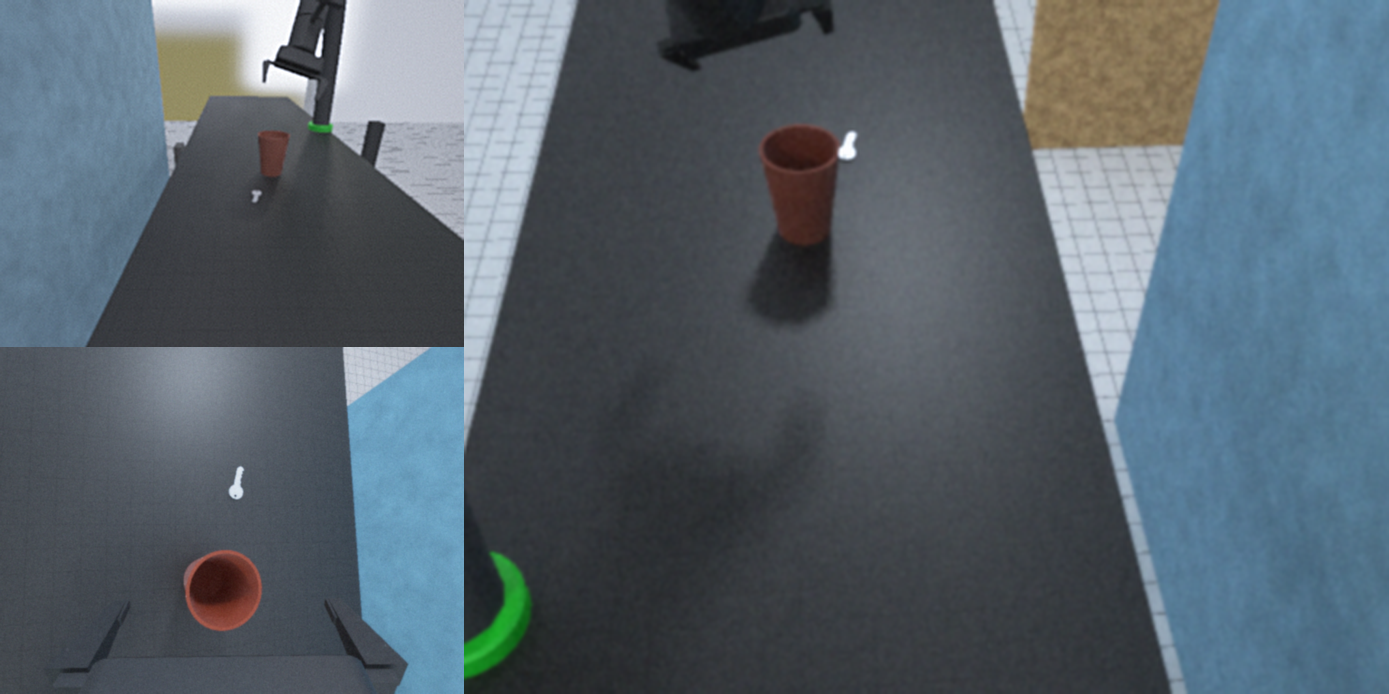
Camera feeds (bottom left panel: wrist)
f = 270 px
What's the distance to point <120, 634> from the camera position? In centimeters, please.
About 30.3 centimeters.
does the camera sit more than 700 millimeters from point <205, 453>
Nope.
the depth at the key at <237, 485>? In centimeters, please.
About 36.0 centimeters.
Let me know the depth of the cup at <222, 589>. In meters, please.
About 0.331 meters.
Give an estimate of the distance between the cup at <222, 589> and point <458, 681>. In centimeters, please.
About 60.0 centimeters.
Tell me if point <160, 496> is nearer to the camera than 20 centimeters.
Nope.
